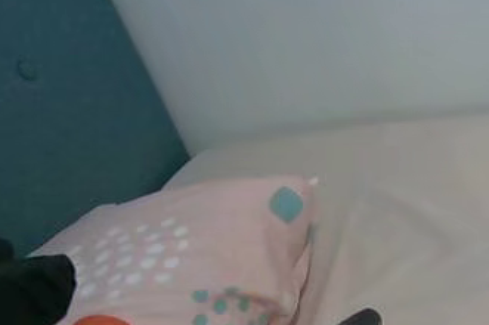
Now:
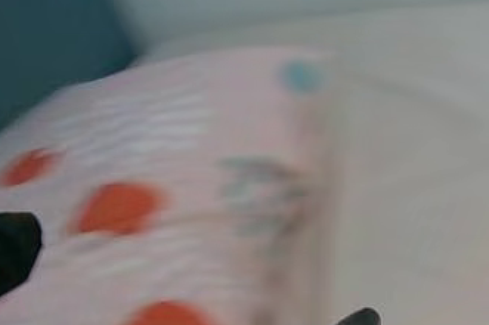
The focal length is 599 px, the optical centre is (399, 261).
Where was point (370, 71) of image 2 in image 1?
[375, 182]
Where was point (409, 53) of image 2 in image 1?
[415, 165]
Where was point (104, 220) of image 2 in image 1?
out of view
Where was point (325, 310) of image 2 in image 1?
out of view
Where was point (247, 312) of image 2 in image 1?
out of view
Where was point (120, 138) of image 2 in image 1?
[111, 270]
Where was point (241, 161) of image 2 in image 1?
[212, 293]
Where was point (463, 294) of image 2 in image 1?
out of view
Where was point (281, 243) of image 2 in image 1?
out of view
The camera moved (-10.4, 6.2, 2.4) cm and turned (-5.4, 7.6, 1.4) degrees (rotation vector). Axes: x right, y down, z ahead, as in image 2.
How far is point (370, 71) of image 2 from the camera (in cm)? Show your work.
In image 1: (375, 182)
Lens distortion: small
Corrected for the turn = (375, 182) rotated by (5.4, -7.6, -1.4) degrees = (291, 124)
Disparity in x = 291 - 370 = -79 px
Pixels from centre = 291 - 399 = -108 px
Depth = (focal length * move right - pixels from centre * move ahead) / disparity = (599 * (-10.4) - (-108) * 2.4) / (-79) = (-6229.6 - (-259.2)) / (-79) = -5970.4 / (-79) = 75.6 cm
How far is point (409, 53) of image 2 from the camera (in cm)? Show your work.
In image 1: (415, 165)
Lens distortion: small
Corrected for the turn = (415, 165) rotated by (5.4, -7.6, -1.4) degrees = (332, 106)
Disparity in x = 332 - 409 = -77 px
Pixels from centre = 332 - 399 = -67 px
Depth = (focal length * move right - pixels from centre * move ahead) / disparity = (599 * (-10.4) - (-67) * 2.4) / (-77) = (-6229.6 - (-160.8)) / (-77) = -6068.8 / (-77) = 78.8 cm
